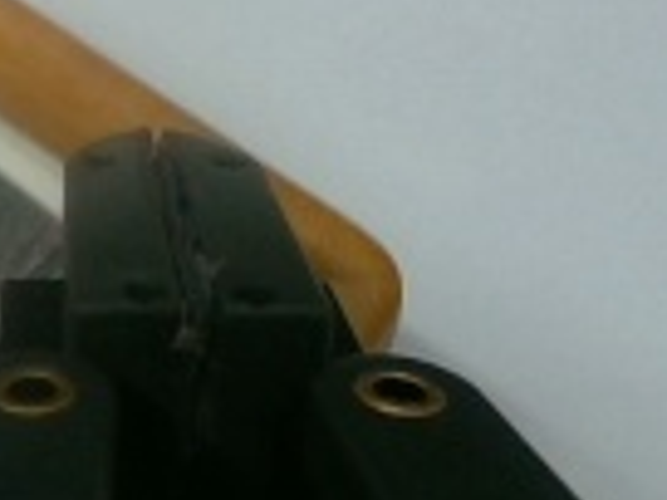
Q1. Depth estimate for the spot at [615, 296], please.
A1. 19.9 centimetres.

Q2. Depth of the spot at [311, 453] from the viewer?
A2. 7.6 centimetres.

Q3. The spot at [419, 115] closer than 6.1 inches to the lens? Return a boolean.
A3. False

